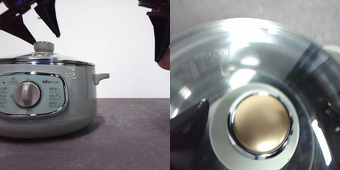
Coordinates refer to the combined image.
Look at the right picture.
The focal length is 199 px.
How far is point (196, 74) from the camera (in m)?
0.234
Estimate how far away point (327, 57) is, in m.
0.226
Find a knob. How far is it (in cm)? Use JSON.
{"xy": [260, 128], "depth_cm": 13.4}
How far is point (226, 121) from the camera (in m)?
0.154
